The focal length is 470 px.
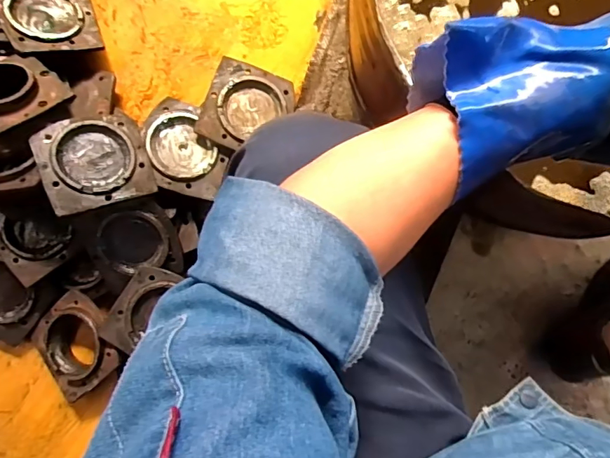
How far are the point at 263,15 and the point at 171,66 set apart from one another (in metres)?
0.205

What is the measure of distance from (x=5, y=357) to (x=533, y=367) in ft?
3.673

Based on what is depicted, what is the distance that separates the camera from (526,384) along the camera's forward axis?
0.438 meters

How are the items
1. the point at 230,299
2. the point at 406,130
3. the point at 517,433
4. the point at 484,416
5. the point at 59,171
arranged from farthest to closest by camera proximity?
1. the point at 59,171
2. the point at 484,416
3. the point at 517,433
4. the point at 406,130
5. the point at 230,299

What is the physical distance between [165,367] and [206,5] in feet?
2.878

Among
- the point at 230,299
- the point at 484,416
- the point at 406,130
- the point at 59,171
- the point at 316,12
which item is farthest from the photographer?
the point at 316,12

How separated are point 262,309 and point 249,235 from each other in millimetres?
41

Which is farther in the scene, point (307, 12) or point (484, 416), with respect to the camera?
point (307, 12)

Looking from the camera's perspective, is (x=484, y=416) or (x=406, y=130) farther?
(x=484, y=416)

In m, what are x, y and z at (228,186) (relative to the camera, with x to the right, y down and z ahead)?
(-0.045, -0.025, 0.275)

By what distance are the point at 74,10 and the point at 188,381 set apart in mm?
959

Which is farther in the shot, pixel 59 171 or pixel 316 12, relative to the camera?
pixel 316 12

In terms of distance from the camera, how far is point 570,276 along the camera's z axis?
814mm

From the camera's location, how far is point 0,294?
1.001m

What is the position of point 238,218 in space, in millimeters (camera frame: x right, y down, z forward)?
(-36, -6, 255)

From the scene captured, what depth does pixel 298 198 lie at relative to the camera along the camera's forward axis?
26.0 cm

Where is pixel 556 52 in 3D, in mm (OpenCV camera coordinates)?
(158, -111, 297)

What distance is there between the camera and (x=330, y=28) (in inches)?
34.26

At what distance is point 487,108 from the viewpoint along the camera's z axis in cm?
28.4

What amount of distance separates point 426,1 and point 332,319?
449 millimetres

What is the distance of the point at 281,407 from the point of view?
18.6 centimetres

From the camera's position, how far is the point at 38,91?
801 mm

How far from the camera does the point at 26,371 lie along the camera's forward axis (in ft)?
3.485
